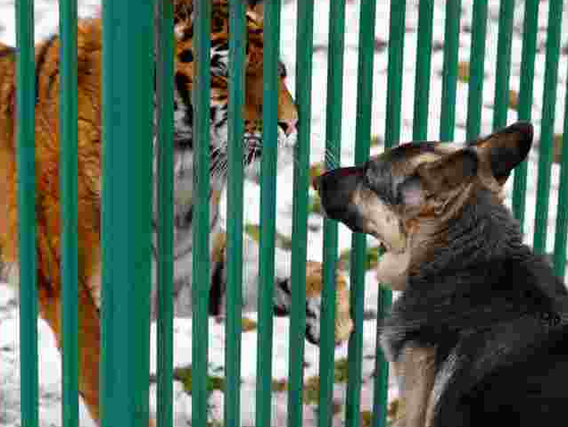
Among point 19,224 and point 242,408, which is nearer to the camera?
point 19,224

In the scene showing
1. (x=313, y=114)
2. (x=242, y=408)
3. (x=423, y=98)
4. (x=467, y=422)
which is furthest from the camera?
(x=313, y=114)

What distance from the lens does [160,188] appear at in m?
5.89

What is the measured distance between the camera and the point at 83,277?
7.83 metres

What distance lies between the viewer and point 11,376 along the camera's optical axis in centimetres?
985

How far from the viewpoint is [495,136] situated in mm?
5883

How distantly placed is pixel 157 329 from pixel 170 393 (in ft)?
0.46

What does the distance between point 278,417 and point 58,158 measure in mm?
1859

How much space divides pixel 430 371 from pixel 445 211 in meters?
0.33

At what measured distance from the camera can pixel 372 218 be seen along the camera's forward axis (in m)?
6.01

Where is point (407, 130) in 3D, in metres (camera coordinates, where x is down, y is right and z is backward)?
(-0.43, 0.65, -14.76)

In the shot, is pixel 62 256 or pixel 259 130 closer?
pixel 62 256

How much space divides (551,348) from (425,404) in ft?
1.61

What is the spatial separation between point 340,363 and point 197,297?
176 inches

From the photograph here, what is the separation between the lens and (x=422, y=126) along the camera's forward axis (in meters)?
6.66

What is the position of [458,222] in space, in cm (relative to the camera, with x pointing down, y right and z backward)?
(2, 36, -583)

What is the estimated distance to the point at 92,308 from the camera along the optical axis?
26.1 feet

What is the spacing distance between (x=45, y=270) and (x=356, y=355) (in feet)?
5.73

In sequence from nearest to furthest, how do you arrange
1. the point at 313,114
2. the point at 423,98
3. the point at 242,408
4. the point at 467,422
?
1. the point at 467,422
2. the point at 423,98
3. the point at 242,408
4. the point at 313,114

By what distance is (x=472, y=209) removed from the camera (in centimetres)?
583

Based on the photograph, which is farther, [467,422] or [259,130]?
[259,130]

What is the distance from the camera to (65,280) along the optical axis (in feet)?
18.2

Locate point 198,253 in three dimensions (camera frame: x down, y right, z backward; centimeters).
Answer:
(9, -18, -601)
